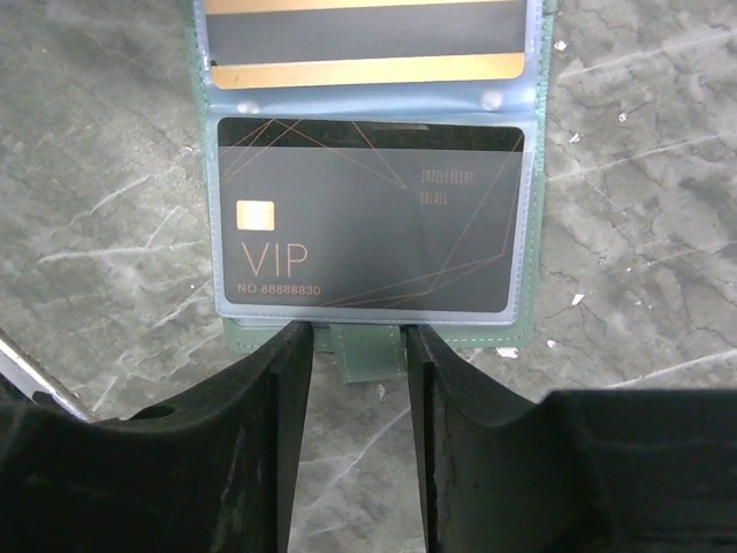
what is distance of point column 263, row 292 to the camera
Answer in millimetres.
Approximately 141 millimetres
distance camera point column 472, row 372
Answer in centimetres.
Approximately 9.5 centimetres
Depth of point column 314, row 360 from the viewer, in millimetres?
Approximately 159 millimetres
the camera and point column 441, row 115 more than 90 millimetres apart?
Yes
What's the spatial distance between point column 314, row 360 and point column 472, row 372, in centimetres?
Approximately 7.7 centimetres
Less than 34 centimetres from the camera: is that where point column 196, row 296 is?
Yes
